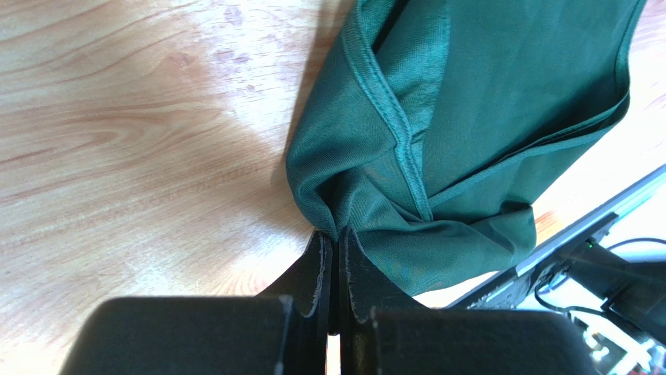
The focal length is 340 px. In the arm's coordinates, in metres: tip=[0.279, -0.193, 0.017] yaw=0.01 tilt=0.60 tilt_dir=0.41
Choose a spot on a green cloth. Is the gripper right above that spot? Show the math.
Green cloth: at (470, 91)
Spot straight below the gripper: (323, 218)
Offset right in the image: about 0.080 m
Offset up in the image: about 0.046 m
Image right, in the arm's axes = (cos(yaw), sin(yaw)) = (cos(0.01), sin(0.01)) = (1.000, 0.010)
Image up, in the arm's axes = (-sin(yaw), cos(yaw)) = (-0.010, 1.000)
Move = offset right * image right + offset up * image up = 0.080 * (1.000, 0.010) + 0.046 * (-0.010, 1.000) = (0.080, 0.047) m
New position = tip + move = (0.279, -0.193) + (0.080, 0.047) = (0.359, -0.146) m
Distance to move = sqrt(0.080^2 + 0.047^2) = 0.093 m
Lined up (within 0.02 m)? 0.093 >= 0.02, so no
